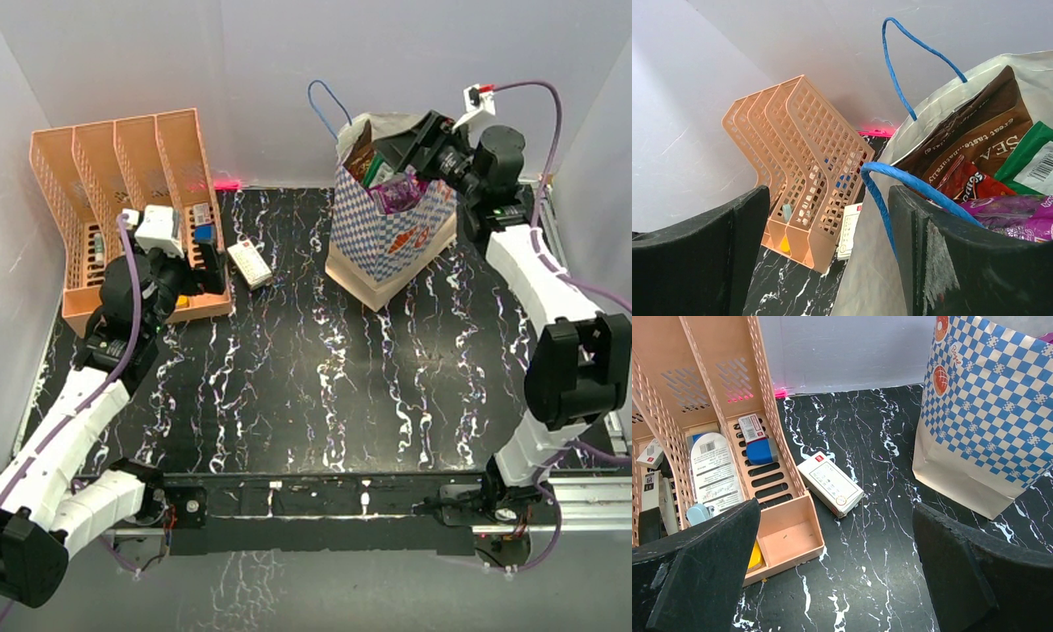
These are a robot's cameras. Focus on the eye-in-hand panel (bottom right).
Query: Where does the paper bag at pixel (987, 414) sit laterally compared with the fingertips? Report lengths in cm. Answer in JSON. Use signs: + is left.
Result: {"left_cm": -20.3}
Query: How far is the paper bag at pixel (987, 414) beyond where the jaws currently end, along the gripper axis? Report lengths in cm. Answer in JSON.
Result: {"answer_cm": 20.6}
